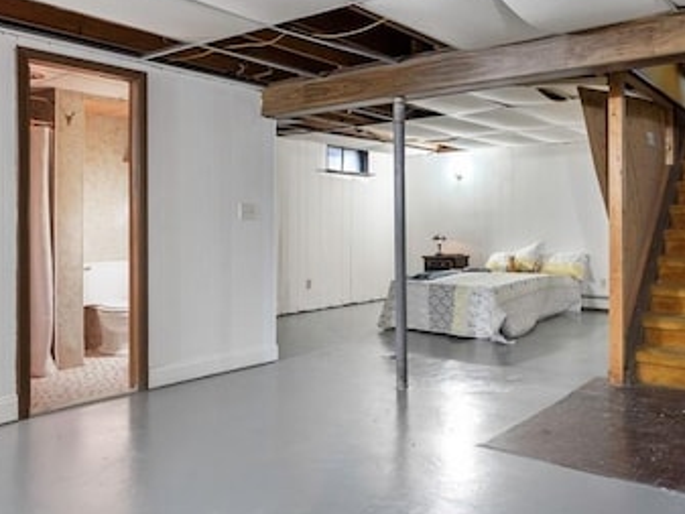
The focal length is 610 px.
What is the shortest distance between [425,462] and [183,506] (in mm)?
1117

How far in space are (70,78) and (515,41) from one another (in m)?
3.50

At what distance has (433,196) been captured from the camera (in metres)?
9.72

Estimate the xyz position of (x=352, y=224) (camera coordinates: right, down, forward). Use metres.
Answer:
(0.20, -0.51, 9.19)

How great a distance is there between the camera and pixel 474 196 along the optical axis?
9.17 m

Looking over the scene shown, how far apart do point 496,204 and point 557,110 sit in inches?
113

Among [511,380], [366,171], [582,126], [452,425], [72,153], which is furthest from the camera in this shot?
[366,171]

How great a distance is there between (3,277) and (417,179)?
6.88m

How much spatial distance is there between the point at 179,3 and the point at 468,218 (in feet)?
21.8

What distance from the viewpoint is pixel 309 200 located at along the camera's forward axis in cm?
863

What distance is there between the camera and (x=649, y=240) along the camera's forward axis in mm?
4810

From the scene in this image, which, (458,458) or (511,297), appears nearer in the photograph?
(458,458)

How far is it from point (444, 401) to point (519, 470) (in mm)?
1191

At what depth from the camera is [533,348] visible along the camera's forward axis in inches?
221

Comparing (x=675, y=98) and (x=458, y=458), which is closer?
(x=458, y=458)

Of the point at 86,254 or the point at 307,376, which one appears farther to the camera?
the point at 86,254

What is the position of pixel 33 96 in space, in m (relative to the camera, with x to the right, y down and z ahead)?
(-2.51, -1.36, 5.43)

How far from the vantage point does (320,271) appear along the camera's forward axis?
8.76 meters

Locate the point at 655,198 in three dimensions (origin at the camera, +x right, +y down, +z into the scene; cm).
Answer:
(275, -51, 493)

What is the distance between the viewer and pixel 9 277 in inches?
162

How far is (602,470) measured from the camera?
2.88 meters

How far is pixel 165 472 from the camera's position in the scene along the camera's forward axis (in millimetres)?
3215

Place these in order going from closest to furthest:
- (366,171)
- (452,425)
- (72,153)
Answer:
(452,425) < (72,153) < (366,171)
